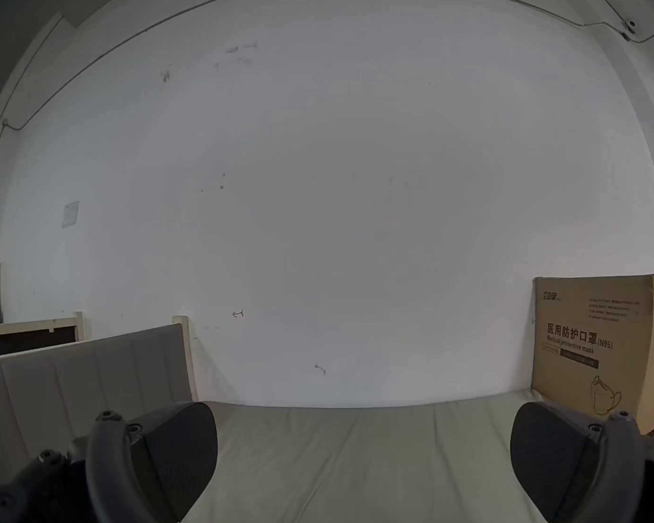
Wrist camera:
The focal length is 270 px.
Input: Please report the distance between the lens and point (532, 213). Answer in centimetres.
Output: 91.8
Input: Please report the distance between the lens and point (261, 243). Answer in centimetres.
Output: 107.0
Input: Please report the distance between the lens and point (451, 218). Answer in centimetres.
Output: 97.3
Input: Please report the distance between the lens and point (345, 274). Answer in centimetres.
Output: 101.1
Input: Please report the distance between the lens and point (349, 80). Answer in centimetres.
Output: 109.4
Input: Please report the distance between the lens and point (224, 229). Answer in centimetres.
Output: 109.9
